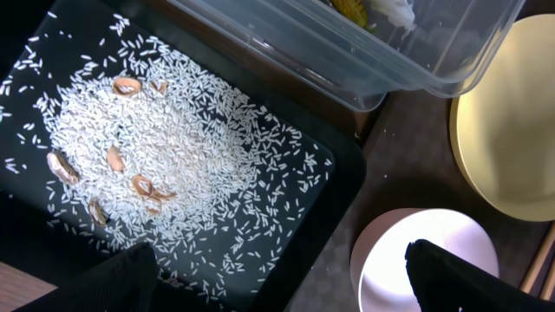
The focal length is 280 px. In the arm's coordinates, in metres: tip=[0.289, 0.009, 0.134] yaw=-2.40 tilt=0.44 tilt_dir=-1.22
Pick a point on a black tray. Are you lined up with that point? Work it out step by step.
Black tray: pixel (310, 235)
Going straight down, the gripper lands at: (248, 188)
Error right in the image ≈ 0.052 m
Error up in the image ≈ -0.039 m
Image right, in the arm's axes = (cos(yaw), sin(yaw)) = (cos(-2.40), sin(-2.40)) = (-0.737, -0.675)
Image up, in the arm's axes = (-sin(yaw), cos(yaw)) = (0.675, -0.737)
Move = error right × image right + error up × image up = 0.052 × (-0.737, -0.675) + (-0.039) × (0.675, -0.737) = (-0.065, -0.006) m
New position = tip + move = (0.289, 0.009) + (-0.065, -0.006) = (0.224, 0.003) m
Length of the move = √((-0.065)² + (-0.006)²) = 0.065 m
Lined up (within 0.02 m)? 0.065 ≥ 0.02, so no
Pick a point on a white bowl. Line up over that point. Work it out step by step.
White bowl: pixel (444, 221)
Going straight down, the gripper lands at: (248, 188)
Error right in the image ≈ 0.161 m
Error up in the image ≈ -0.025 m
Image right, in the arm's axes = (cos(yaw), sin(yaw)) = (cos(-2.40), sin(-2.40)) = (-0.737, -0.675)
Image up, in the arm's axes = (-sin(yaw), cos(yaw)) = (0.675, -0.737)
Move = error right × image right + error up × image up = 0.161 × (-0.737, -0.675) + (-0.025) × (0.675, -0.737) = (-0.136, -0.090) m
New position = tip + move = (0.289, 0.009) + (-0.136, -0.090) = (0.153, -0.081) m
Length of the move = √((-0.136)² + (-0.090)²) = 0.163 m
Lined up before moving (within 0.02 m)? 0.163 ≥ 0.02, so no
